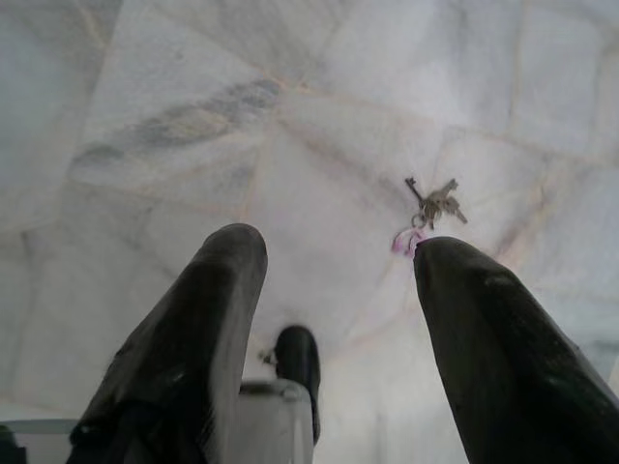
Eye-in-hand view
Measure the straight-line distance from the surface at (208, 88) to the surface at (614, 296). Measure in inches. No need to be exact. Return JSON. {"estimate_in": 33}
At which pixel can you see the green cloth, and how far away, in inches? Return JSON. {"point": null, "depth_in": null}
